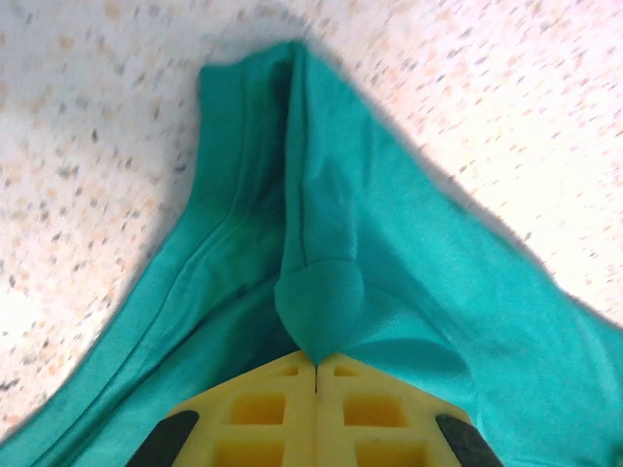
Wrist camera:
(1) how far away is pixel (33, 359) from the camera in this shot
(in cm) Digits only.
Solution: 13.4
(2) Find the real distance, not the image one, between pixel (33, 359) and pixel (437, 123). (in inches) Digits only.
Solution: 7.4
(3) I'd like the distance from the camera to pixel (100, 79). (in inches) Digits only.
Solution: 4.8
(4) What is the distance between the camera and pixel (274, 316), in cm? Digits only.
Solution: 15.6
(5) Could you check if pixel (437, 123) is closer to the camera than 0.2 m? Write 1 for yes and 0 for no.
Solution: 1
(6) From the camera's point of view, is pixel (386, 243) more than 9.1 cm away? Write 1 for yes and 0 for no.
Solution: 1
